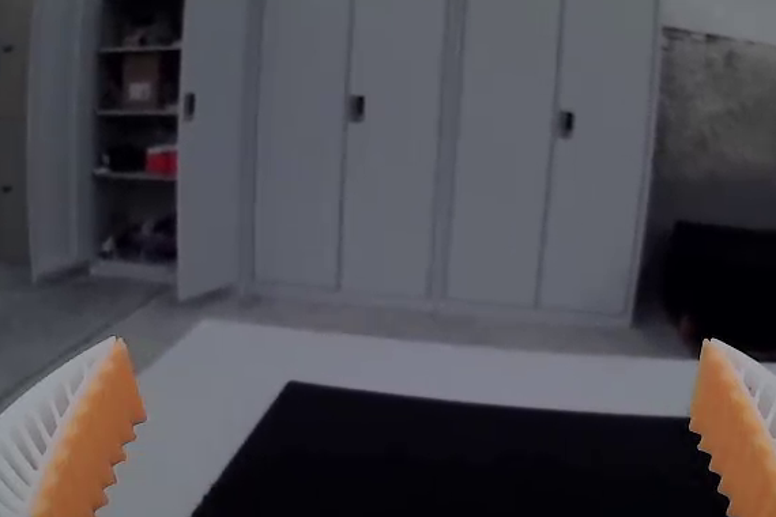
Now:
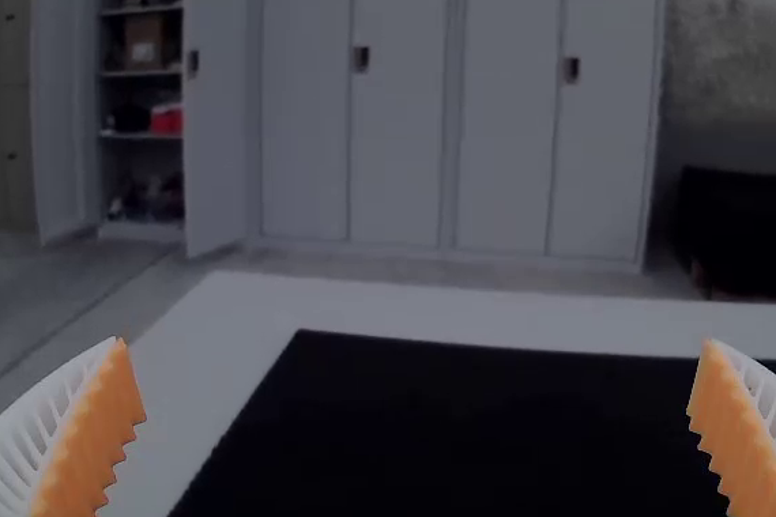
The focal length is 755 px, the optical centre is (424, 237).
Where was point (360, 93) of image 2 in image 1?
[353, 142]
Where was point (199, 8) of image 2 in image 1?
[197, 51]
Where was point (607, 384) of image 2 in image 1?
[594, 442]
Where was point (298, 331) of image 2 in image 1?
[289, 383]
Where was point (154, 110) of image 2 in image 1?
[149, 151]
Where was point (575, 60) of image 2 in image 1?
[569, 114]
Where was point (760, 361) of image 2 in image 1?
hidden
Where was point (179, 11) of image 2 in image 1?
[177, 52]
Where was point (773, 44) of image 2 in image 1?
[769, 98]
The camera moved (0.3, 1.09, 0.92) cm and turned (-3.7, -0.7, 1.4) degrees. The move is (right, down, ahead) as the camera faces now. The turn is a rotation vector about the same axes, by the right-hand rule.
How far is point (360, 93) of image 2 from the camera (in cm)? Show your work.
Match in image 1: (353, 142)
Lens distortion: small
Without the rotation = (353, 142) rotated by (3.7, 0.7, -1.4) degrees = (359, 94)
Disparity in x = 359 - 360 = -1 px, too small to triangulate
Depth ~ 351.7 cm
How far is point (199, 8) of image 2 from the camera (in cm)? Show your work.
Match in image 1: (197, 51)
Lens distortion: too large to triangulate
Depth ~ 316.2 cm
